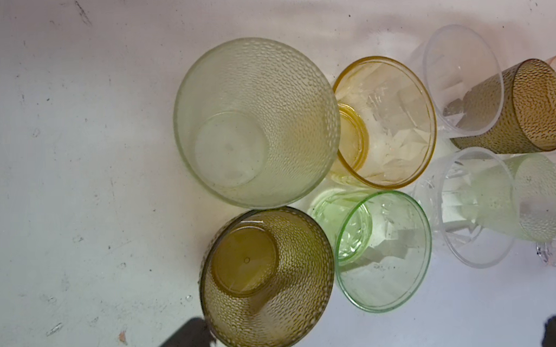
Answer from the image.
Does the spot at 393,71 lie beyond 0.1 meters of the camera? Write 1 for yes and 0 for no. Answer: 1
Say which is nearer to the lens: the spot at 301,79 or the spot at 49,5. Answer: The spot at 301,79
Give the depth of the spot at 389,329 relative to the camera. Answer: 0.315 meters
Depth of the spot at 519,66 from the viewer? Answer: 0.261 meters
